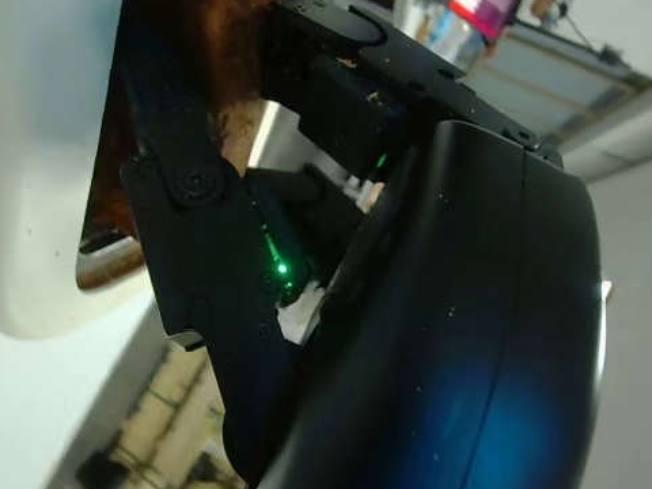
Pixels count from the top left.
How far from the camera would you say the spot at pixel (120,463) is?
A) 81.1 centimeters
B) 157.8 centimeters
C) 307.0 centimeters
C

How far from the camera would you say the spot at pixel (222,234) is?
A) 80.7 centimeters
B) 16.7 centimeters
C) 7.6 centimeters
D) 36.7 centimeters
C

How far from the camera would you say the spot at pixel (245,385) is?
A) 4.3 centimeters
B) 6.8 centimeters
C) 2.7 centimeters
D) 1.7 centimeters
B

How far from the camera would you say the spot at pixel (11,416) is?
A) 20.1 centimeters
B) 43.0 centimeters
B

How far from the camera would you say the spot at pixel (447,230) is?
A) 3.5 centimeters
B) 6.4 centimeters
B

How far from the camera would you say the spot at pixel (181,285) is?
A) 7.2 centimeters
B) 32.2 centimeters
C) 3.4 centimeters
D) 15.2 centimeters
A

